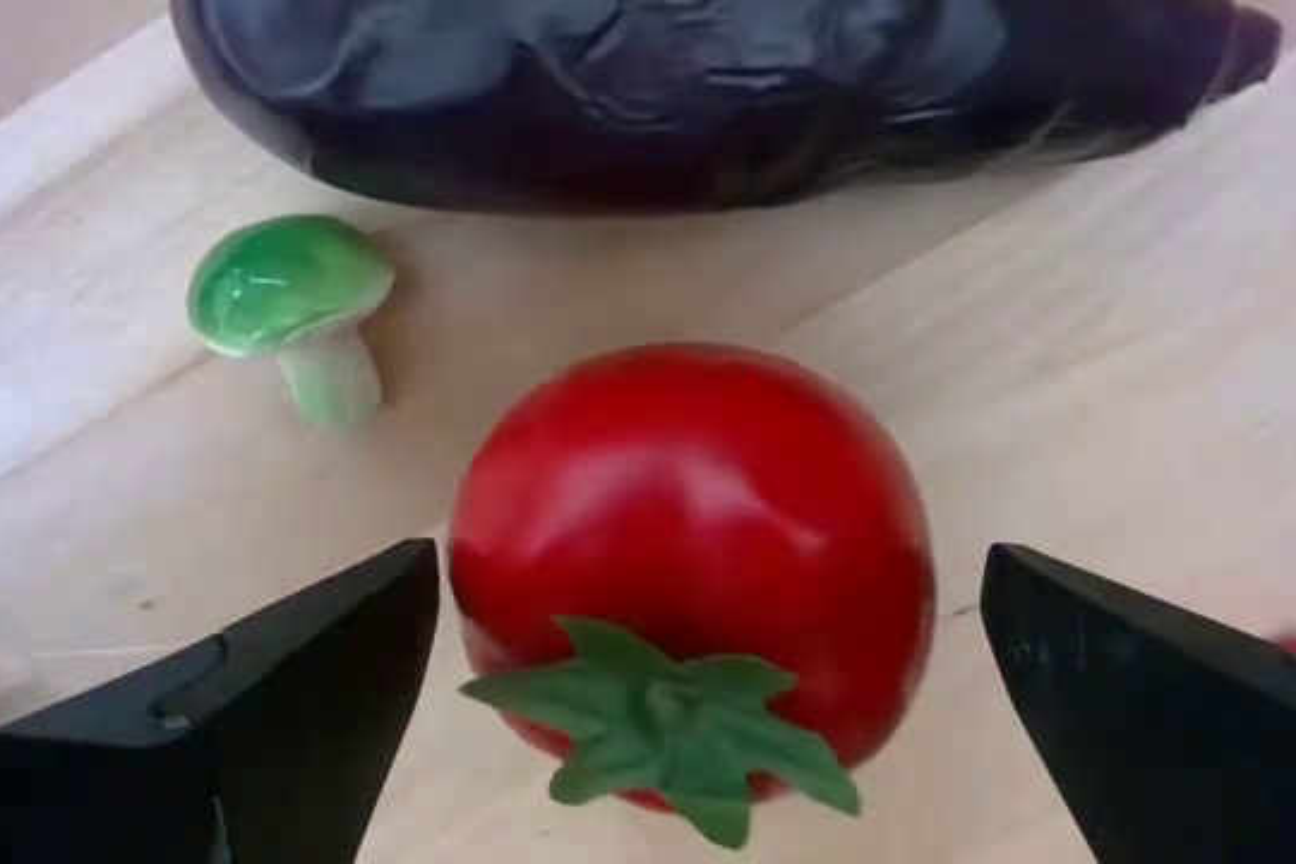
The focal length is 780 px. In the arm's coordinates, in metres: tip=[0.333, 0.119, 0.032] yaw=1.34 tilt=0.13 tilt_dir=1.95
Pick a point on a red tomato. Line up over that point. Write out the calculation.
Red tomato: at (678, 565)
Going straight down, the gripper lands at: (686, 575)
Error right in the image ~ -0.004 m
Error up in the image ~ 0.006 m
Image right, in the arm's axes = (cos(yaw), sin(yaw)) = (cos(1.34), sin(1.34)) = (0.229, 0.973)
Image up, in the arm's axes = (-sin(yaw), cos(yaw)) = (-0.973, 0.229)
Move = error right * image right + error up * image up = -0.004 * (0.229, 0.973) + 0.006 * (-0.973, 0.229) = (-0.007, -0.003) m
New position = tip + move = (0.333, 0.119) + (-0.007, -0.003) = (0.326, 0.116) m
Distance to move = sqrt((-0.007)**2 + (-0.003)**2) = 0.008 m
Lined up to begin with (within 0.02 m)? 0.008 < 0.02, so yes
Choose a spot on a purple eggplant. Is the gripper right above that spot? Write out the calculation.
Purple eggplant: at (706, 97)
Going straight down, the gripper lands at: (686, 575)
Error right in the image ~ 0.002 m
Error up in the image ~ 0.063 m
Image right, in the arm's axes = (cos(yaw), sin(yaw)) = (cos(1.34), sin(1.34)) = (0.229, 0.973)
Image up, in the arm's axes = (-sin(yaw), cos(yaw)) = (-0.973, 0.229)
Move = error right * image right + error up * image up = 0.002 * (0.229, 0.973) + 0.063 * (-0.973, 0.229) = (-0.061, 0.016) m
New position = tip + move = (0.333, 0.119) + (-0.061, 0.016) = (0.272, 0.135) m
Distance to move = sqrt((-0.061)**2 + 0.016**2) = 0.063 m
Lined up (within 0.02 m)? 0.063 >= 0.02, so no
